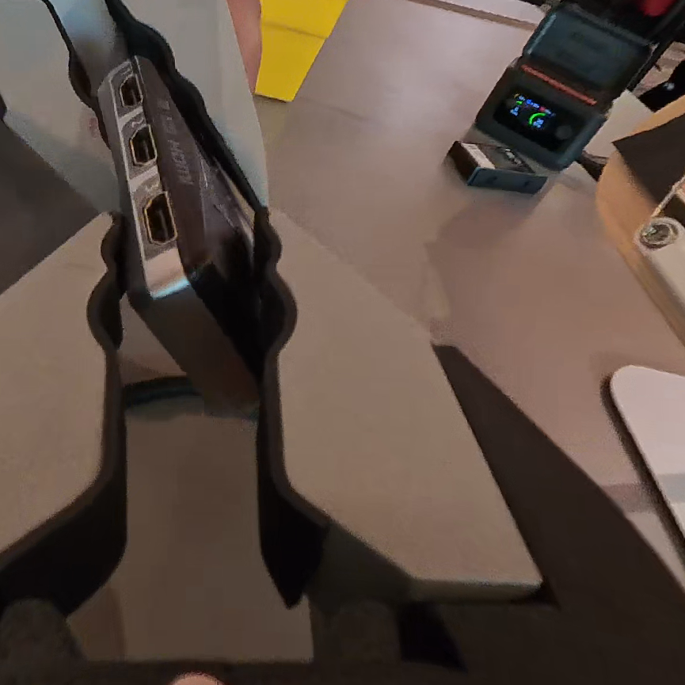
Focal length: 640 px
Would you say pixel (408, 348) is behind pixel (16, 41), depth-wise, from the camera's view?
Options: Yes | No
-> No
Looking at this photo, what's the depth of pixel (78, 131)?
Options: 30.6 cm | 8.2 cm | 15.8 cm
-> 15.8 cm
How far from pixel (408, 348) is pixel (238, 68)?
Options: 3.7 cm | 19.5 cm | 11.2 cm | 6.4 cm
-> 11.2 cm
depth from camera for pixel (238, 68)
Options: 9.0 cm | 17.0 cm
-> 17.0 cm
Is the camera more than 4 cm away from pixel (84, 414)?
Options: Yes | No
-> Yes
